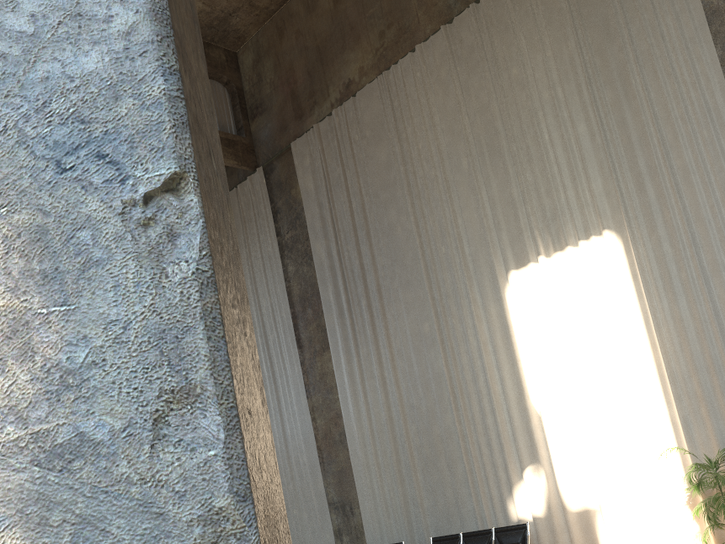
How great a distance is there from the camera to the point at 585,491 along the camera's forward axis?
9.85 m

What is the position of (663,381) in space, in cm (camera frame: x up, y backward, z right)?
(-139, -930, 388)

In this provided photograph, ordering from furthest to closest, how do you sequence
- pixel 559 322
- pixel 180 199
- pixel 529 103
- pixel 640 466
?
pixel 529 103, pixel 559 322, pixel 640 466, pixel 180 199

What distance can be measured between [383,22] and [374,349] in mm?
5766

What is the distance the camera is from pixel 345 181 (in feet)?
45.5

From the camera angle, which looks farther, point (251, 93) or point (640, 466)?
point (251, 93)

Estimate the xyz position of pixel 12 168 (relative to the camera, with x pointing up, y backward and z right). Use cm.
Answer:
(13, -99, -45)

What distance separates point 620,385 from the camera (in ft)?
31.7

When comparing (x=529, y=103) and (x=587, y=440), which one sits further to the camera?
(x=529, y=103)

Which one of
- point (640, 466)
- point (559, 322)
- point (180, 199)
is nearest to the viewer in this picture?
point (180, 199)

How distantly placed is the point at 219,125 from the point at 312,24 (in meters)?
2.90

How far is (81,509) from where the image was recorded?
854 mm

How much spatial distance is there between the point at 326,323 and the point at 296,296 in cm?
122

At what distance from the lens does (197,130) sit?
109 cm

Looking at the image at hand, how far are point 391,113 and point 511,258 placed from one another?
144 inches

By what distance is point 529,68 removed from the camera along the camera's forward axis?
37.0 ft

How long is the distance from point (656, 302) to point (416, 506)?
523 cm

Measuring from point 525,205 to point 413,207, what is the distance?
7.36ft

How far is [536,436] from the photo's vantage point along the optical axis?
1050cm

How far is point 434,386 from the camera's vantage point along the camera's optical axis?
1195 centimetres

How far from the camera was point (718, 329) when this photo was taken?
883cm

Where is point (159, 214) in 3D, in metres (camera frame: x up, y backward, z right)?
(0.07, -0.98, -0.26)

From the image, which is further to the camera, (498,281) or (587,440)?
(498,281)
